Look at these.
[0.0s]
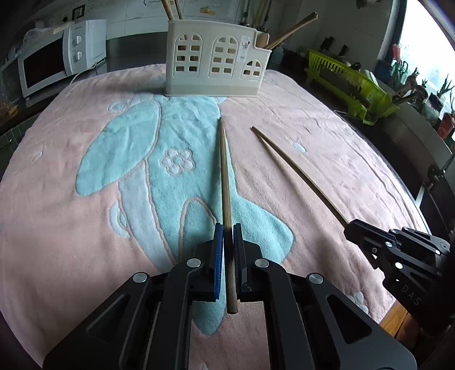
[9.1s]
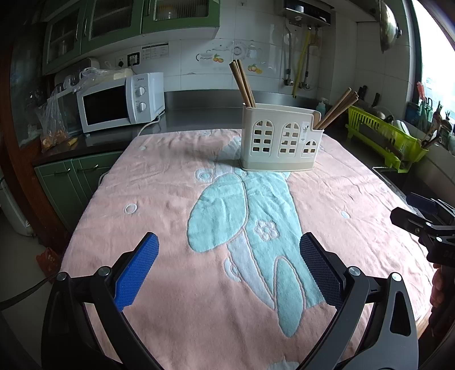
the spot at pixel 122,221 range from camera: 9.9 inches
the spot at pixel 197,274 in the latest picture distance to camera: 7.7 inches
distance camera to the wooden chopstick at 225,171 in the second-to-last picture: 6.7 inches
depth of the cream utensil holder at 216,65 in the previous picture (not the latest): 10.0 inches
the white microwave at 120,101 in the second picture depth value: 25.1 inches
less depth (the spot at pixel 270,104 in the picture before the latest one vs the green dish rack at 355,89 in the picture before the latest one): the spot at pixel 270,104 in the picture before the latest one
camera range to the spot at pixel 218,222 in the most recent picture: 10.7 inches
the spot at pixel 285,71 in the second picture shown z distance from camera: 38.7 inches
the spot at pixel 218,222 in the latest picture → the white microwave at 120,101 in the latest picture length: 30.0 inches
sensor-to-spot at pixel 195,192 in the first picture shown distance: 6.3 inches
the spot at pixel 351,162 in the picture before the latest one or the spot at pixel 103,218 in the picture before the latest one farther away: the spot at pixel 351,162 in the picture before the latest one
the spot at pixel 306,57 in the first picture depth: 31.4 inches
